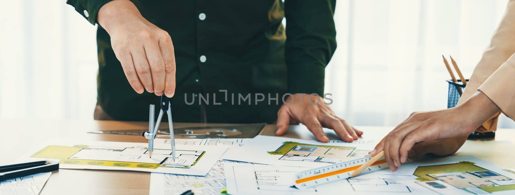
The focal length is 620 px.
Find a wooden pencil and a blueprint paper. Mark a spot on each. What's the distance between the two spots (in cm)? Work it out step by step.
Wooden pencil: at (452, 74), depth: about 133.5 cm
Blueprint paper: at (131, 157), depth: about 113.2 cm
Difference across the image: about 67.1 cm
Depth difference = 133.5 - 113.2 = 20.3 cm
Distance = sqrt(difference across the image^2 + depth difference^2) = sqrt(67.1^2 + 20.3^2) = 70.1 cm
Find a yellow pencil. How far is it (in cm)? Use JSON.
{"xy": [367, 164], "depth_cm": 103.9}
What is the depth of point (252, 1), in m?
1.54
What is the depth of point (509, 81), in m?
1.05
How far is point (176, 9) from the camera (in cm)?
150.8
